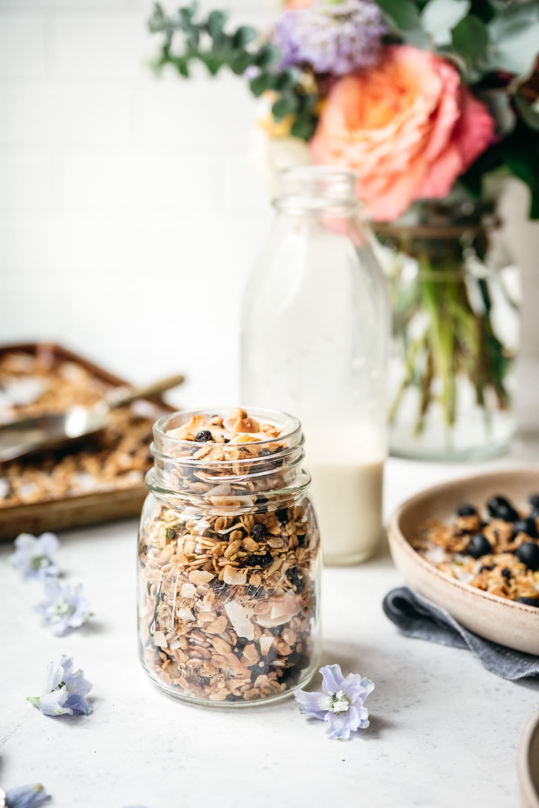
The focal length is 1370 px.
How long is the jar rim near 221,410 at its longest point in mm?
70
What does the light blue delphinium blossom near 338,701 measure across in mm?
33
Ignore everything else; how wide is the glass milk bottle in mm?
82
